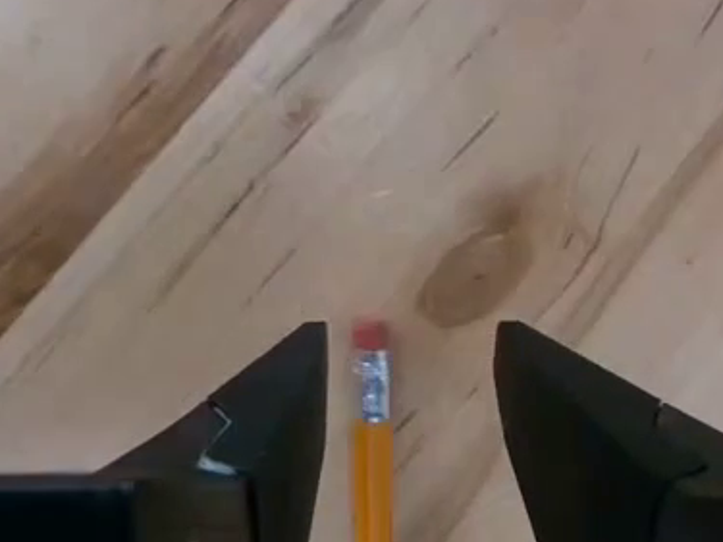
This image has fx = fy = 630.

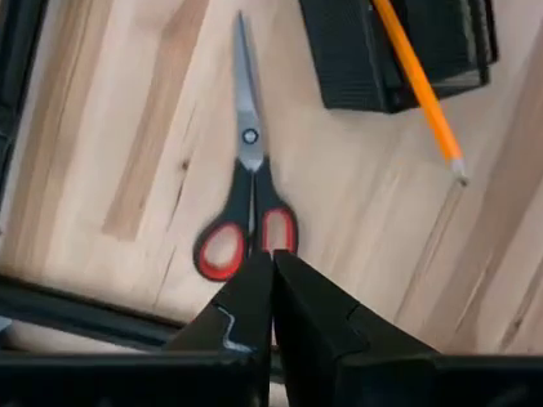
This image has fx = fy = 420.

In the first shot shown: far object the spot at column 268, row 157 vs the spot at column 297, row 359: The spot at column 268, row 157.
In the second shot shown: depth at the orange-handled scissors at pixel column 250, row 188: 29.4 cm.
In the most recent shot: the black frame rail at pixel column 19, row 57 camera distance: 23.7 cm.
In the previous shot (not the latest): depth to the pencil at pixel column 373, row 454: 13.0 cm.
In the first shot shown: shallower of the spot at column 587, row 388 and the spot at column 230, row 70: The spot at column 587, row 388.
